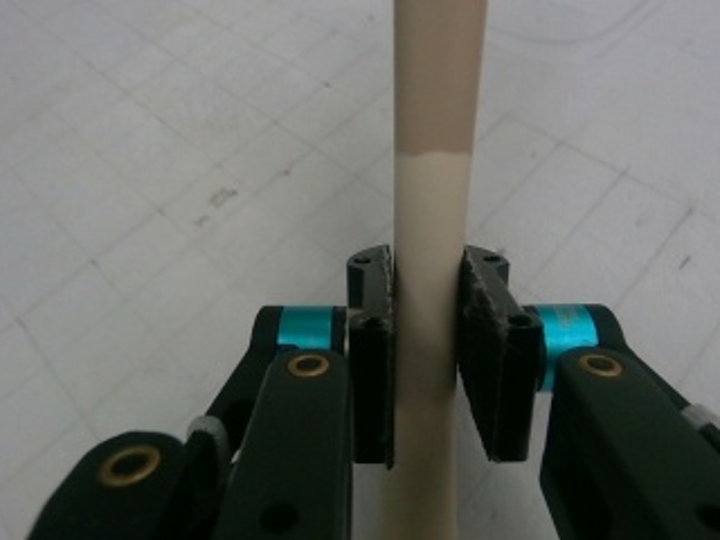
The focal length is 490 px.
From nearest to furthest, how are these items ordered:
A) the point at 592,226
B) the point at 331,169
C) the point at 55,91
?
1. the point at 592,226
2. the point at 331,169
3. the point at 55,91

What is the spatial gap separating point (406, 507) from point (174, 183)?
0.391 feet

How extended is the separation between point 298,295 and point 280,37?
115mm

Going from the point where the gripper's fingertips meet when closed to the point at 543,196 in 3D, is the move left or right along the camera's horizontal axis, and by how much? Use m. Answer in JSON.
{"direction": "right", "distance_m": 0.039}

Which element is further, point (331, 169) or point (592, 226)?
point (331, 169)

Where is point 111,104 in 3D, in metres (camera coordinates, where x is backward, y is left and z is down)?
(-0.180, 0.091, -0.061)

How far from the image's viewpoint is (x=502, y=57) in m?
0.17

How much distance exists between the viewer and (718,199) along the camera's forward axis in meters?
0.13

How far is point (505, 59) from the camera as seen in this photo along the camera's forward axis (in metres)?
0.16

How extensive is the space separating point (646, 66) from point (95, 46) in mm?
209

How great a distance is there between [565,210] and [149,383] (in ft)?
0.38

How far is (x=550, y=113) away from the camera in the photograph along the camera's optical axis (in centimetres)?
14.9

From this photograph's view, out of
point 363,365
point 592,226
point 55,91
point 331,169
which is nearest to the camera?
point 363,365

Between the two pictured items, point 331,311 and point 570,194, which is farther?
point 570,194

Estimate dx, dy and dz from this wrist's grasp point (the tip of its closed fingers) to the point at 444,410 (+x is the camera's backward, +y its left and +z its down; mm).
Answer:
(23, -4, 19)

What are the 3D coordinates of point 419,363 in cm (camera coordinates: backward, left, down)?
(-9.1, -1.1, 1.7)

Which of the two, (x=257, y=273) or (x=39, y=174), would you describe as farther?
(x=39, y=174)

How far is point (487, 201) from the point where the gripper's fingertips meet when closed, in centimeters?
4.1

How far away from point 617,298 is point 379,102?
95 millimetres

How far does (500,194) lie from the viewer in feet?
0.45

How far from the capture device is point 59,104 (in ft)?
0.60

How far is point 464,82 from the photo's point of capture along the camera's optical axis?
0.08 m

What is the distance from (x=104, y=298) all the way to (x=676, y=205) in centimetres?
15.6

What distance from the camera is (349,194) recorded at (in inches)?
5.62

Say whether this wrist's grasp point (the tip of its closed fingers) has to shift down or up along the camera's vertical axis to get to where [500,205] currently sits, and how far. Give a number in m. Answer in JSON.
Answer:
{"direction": "up", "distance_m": 0.024}

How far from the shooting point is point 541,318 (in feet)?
0.26

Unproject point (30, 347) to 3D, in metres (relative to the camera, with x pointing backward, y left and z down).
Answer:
(-0.131, 0.087, 0.021)
